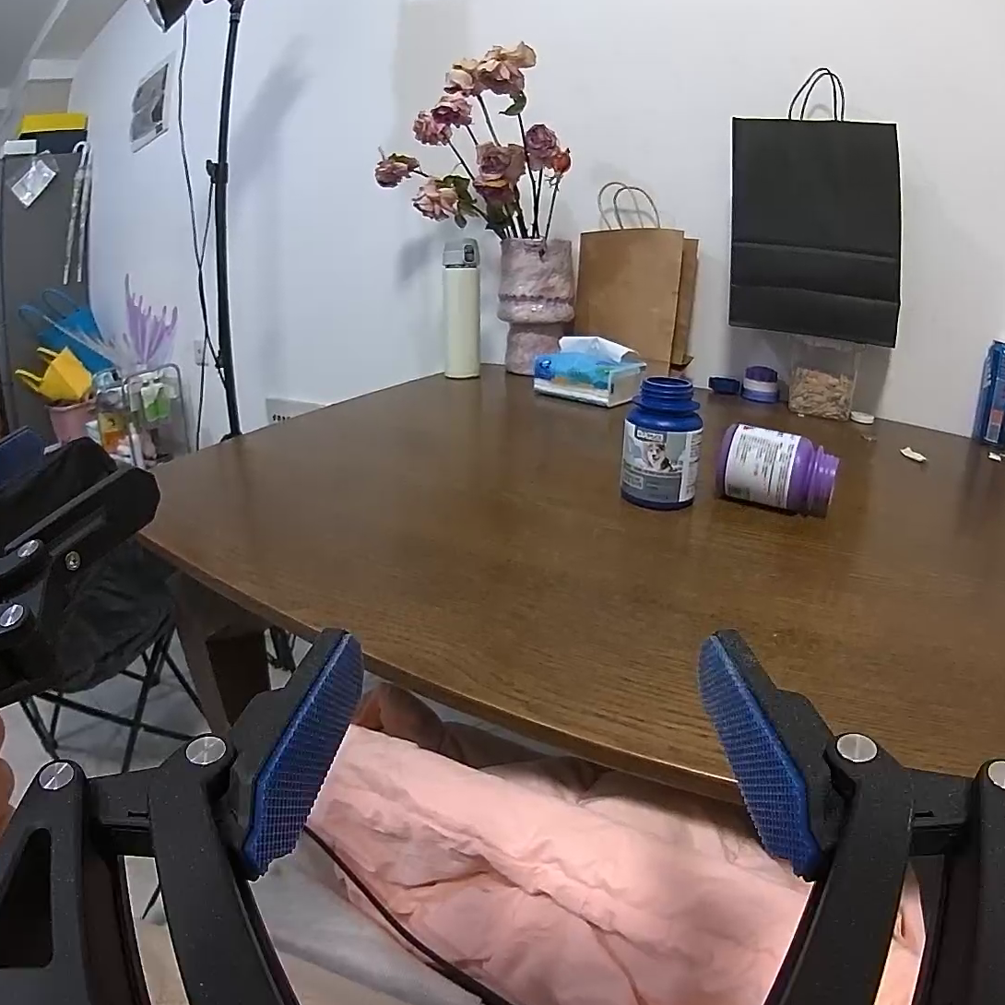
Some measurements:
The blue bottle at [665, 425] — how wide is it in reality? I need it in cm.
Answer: 6.2 centimetres.
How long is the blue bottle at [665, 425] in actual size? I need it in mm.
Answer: 105 millimetres.
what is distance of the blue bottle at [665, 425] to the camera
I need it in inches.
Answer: 16.9 inches.
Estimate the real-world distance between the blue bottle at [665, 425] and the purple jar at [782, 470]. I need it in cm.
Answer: 10.9 centimetres.
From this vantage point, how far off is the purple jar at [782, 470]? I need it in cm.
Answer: 43.4 centimetres.
